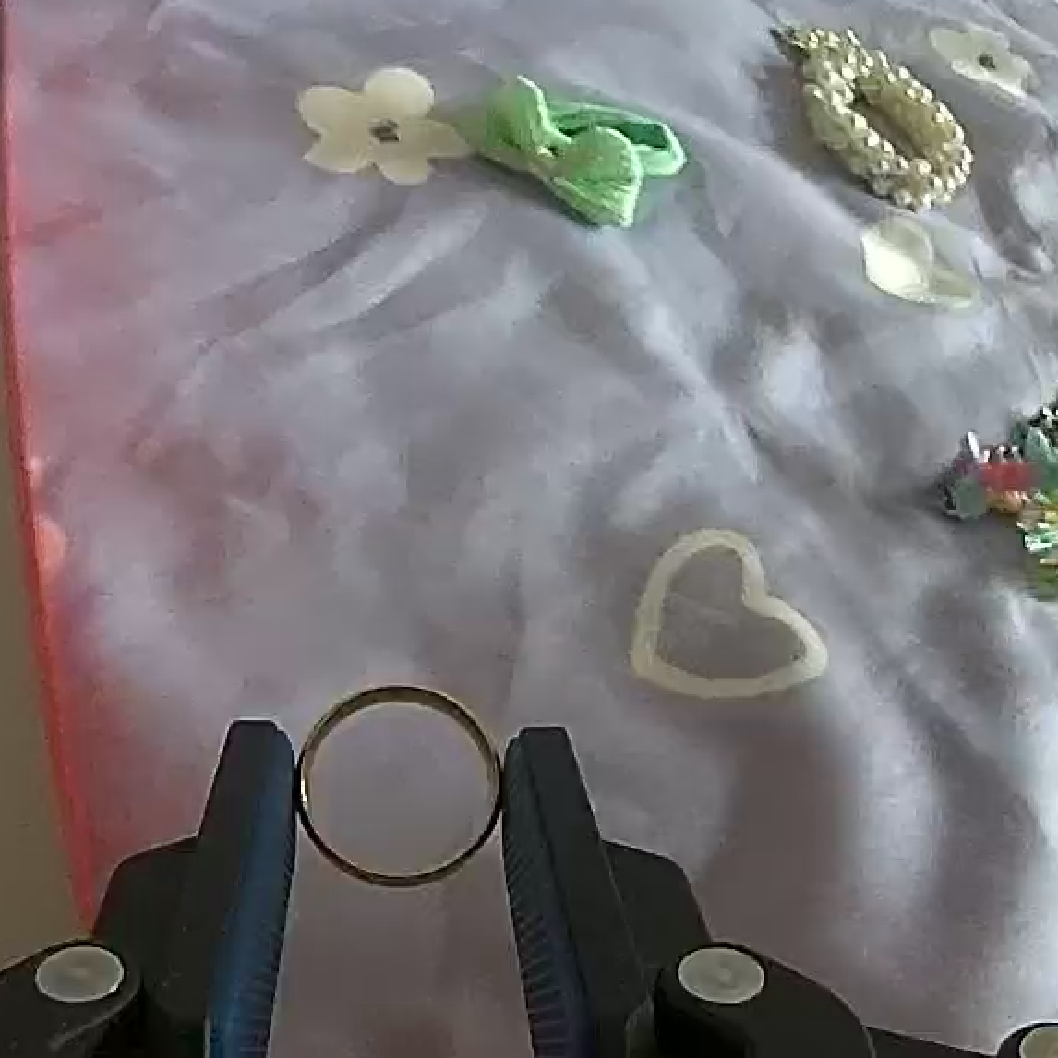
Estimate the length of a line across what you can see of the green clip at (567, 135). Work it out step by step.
Real size ≈ 4.3 cm
Endpoints: (495, 89), (643, 184)
Size in the image = sqrt((643 - 495)^2 + (184 - 89)^2) = 176 px
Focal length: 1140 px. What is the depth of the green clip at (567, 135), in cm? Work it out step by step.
Distance = focal length * real size / size in the image = 1140 * 4.3 / 176 = 27.9 cm
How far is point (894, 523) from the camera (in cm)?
23.4
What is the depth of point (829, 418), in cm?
25.1
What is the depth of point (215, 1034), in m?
0.07
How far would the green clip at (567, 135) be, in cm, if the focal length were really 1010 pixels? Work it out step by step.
Distance = focal length * real size / size in the image = 1010 * 4.3 / 176 = 24.7 cm
